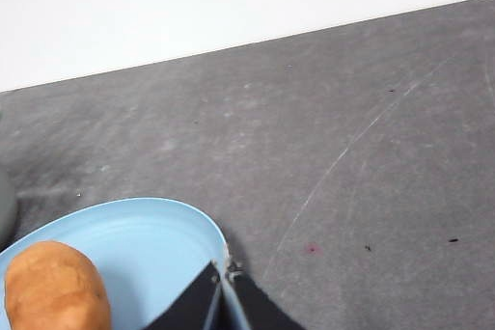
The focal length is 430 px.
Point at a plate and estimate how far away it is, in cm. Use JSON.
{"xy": [150, 245], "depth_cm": 34.1}
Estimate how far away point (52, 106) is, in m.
0.72
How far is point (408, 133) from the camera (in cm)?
39.9
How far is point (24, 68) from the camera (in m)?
0.85
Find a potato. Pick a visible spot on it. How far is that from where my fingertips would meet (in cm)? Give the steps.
Where the fingertips would meet: at (222, 270), depth ≈ 13.4 cm
Potato: at (57, 308), depth ≈ 23.8 cm
Forward = object depth − fingertip depth = 23.8 − 13.4 = 10.4 cm
Right of the fingertips ≈ -9.0 cm
Down from the fingertips ≈ 4.0 cm
Distance = √(forward² + right² + down²) = √(10.4² + (-9.0)² + 4.0²) = 14.3 cm
